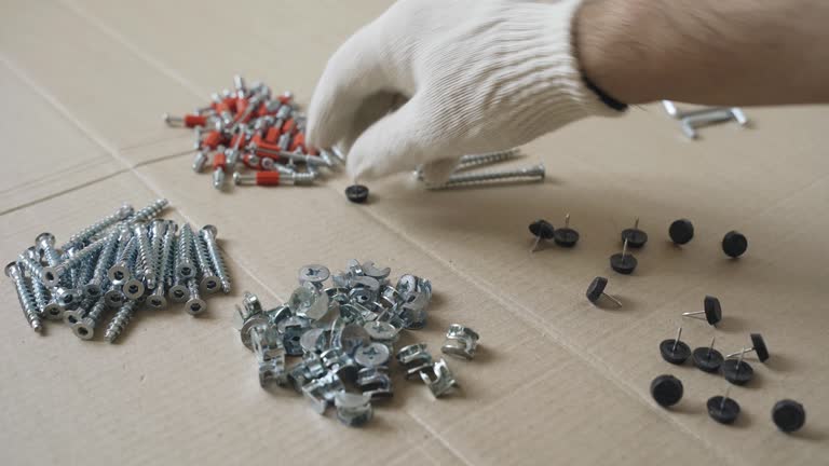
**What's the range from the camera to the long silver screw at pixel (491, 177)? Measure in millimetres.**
The depth is 614 millimetres.

